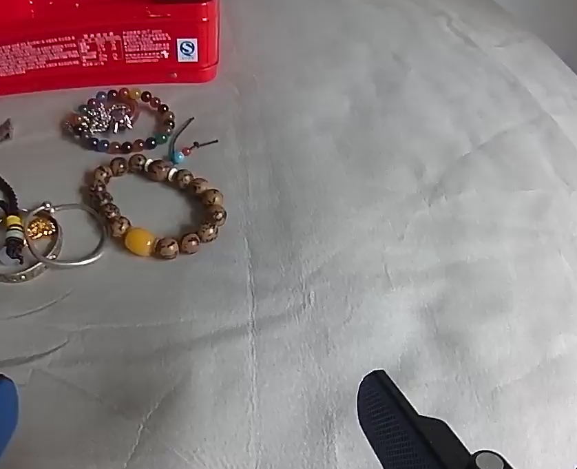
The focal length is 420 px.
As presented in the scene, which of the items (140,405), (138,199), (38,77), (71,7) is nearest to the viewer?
(140,405)

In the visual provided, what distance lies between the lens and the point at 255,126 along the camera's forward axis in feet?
0.933

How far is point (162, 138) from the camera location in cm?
25.9

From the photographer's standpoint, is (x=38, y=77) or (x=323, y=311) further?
(x=38, y=77)

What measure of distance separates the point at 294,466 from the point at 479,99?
0.364 m

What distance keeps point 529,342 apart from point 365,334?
0.342ft

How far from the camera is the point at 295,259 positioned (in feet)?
0.711

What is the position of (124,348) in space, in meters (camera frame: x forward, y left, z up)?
(0.170, 0.070, -0.050)

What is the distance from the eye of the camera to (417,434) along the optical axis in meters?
0.082

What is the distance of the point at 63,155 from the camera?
24.3cm

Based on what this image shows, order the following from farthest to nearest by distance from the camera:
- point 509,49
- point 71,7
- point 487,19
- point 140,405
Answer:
point 487,19 > point 509,49 > point 71,7 > point 140,405

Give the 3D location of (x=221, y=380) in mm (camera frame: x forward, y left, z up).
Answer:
(170, 27, -62)

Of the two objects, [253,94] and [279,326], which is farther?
[253,94]

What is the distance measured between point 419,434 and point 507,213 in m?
0.235

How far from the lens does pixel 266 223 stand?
229 millimetres

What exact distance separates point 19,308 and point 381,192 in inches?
8.48

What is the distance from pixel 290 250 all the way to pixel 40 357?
13.3 centimetres

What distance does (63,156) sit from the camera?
9.56 inches

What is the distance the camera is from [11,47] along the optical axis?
0.839 feet

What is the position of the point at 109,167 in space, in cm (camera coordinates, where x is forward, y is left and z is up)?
(23.1, 10.4, 4.1)

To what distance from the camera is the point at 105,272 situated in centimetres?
19.4

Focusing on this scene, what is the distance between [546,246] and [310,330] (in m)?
0.189

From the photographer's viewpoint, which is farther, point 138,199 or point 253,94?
point 253,94
